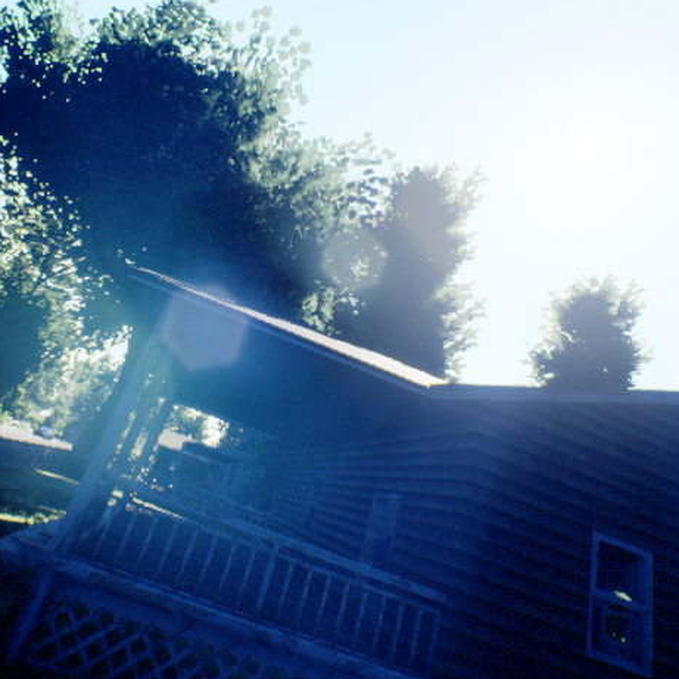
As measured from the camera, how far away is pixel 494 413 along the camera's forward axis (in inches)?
307

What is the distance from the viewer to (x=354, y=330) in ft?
69.8

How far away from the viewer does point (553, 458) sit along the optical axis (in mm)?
7932

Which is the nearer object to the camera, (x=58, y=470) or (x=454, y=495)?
(x=454, y=495)

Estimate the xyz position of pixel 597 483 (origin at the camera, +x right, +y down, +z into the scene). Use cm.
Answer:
(393, 216, 807)

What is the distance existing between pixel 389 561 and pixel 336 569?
248 centimetres

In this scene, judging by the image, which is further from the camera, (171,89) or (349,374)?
(171,89)

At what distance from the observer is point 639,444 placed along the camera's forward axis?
28.0ft

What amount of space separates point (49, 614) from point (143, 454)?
767cm

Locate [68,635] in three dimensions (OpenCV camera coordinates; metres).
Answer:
(-3.53, 3.79, 6.21)

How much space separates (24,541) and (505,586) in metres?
7.39

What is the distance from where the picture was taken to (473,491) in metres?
7.36

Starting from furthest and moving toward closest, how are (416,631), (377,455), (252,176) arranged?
1. (252,176)
2. (377,455)
3. (416,631)

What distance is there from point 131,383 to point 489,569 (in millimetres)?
5520

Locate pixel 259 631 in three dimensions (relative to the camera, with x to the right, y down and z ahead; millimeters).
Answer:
(-976, 3394, 5899)

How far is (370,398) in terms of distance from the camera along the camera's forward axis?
845 centimetres

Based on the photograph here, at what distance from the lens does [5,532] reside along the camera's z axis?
33.0 feet

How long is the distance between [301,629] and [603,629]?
1367 cm

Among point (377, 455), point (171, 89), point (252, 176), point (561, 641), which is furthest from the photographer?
point (252, 176)

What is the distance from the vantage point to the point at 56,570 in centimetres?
544

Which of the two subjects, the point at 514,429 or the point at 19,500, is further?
the point at 19,500

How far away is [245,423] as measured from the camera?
16626 mm

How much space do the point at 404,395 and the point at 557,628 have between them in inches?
143
